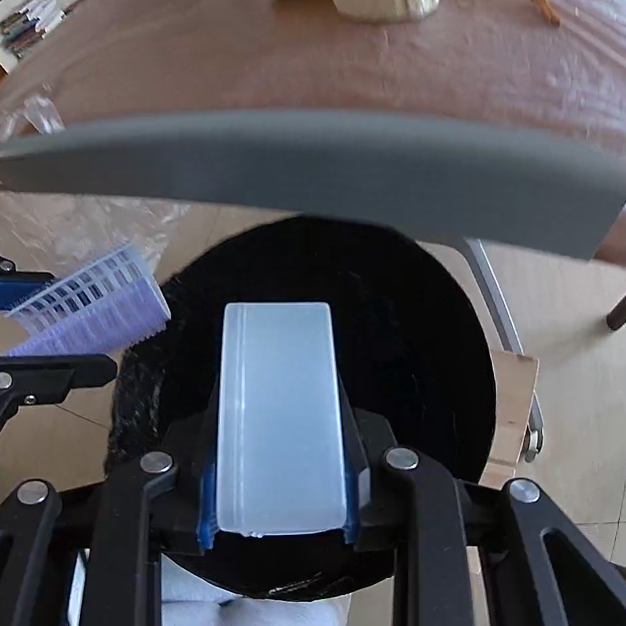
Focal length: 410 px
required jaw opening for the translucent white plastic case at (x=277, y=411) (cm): 2.7
